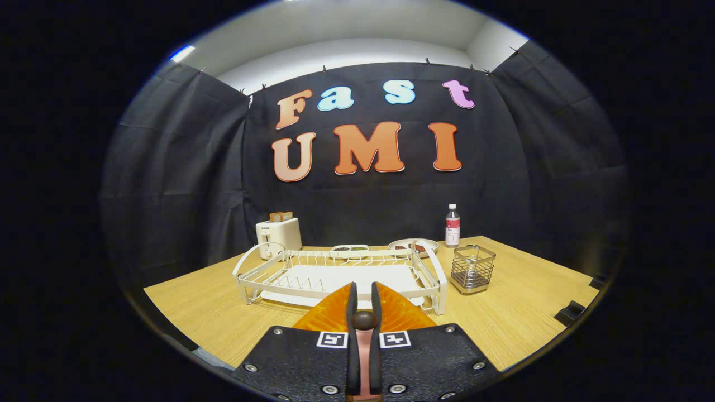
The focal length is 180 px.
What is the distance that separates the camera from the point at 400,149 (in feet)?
2.795

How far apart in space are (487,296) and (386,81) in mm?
1239

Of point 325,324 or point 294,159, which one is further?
point 294,159

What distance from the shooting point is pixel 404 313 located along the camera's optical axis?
90mm

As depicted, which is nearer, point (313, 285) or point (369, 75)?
point (313, 285)

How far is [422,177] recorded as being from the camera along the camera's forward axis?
84.1 centimetres

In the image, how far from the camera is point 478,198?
0.799 meters

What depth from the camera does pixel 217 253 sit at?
2.420ft

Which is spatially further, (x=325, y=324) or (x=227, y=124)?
(x=227, y=124)

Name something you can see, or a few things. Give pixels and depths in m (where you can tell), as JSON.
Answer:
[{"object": "orange plate", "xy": [329, 318], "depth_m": 0.086}, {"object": "spoon", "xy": [364, 320], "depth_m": 0.081}, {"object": "white dish rack", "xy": [431, 262]}, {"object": "wire basket", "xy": [472, 269]}]

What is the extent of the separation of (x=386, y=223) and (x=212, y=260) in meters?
0.968

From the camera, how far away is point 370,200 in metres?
0.882

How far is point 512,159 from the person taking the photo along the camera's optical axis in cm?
73.4

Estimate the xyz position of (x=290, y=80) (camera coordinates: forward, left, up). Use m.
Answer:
(0.932, 0.513, 1.063)

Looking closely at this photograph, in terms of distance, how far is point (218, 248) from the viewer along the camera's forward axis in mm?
750

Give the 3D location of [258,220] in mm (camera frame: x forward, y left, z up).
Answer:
(968, 614, -81)

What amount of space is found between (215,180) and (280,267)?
744 millimetres

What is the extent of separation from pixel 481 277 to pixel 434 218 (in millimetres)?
558
